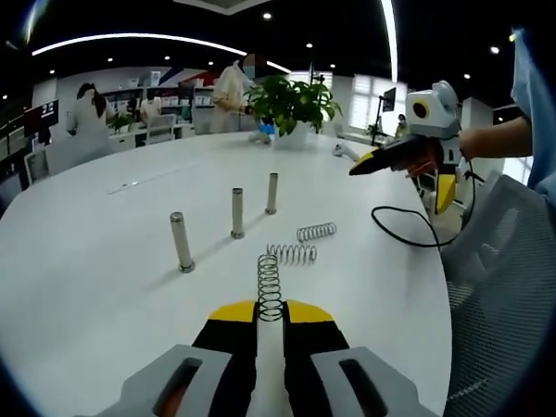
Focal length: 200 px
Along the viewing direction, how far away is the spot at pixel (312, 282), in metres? 0.172
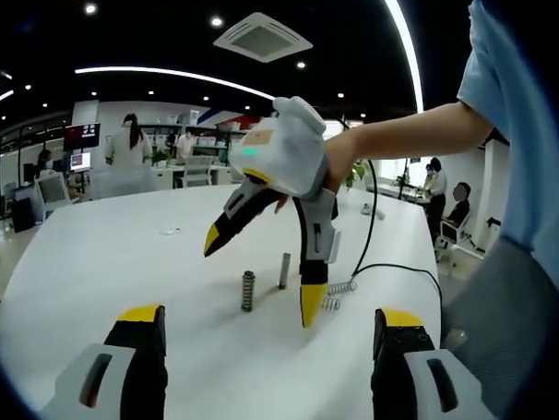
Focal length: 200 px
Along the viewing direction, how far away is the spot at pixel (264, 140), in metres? 0.141
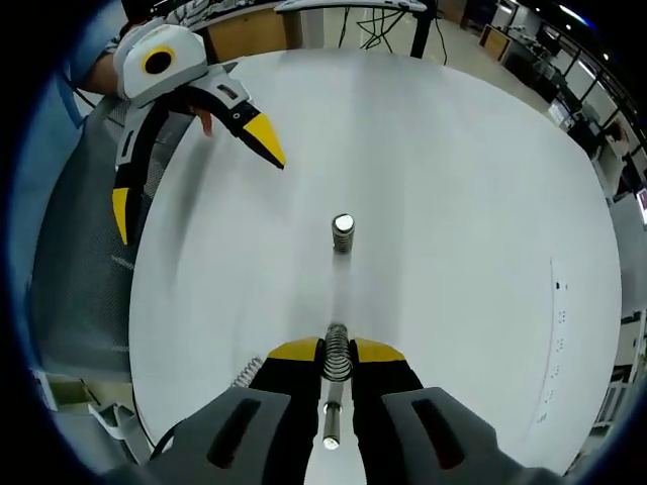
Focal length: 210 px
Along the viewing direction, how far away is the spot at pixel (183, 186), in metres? 0.219
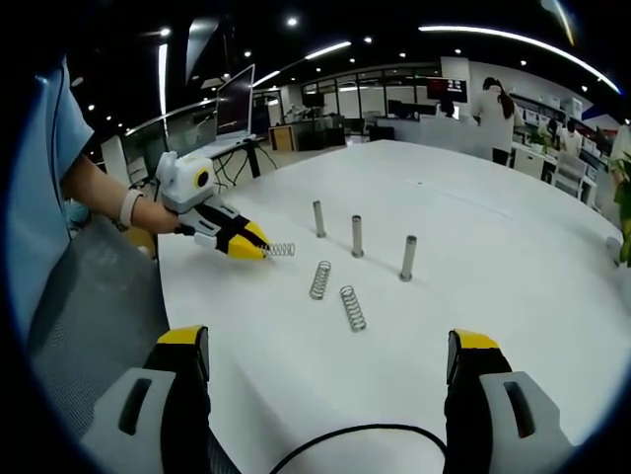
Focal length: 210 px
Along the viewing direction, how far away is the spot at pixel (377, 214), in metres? 0.373
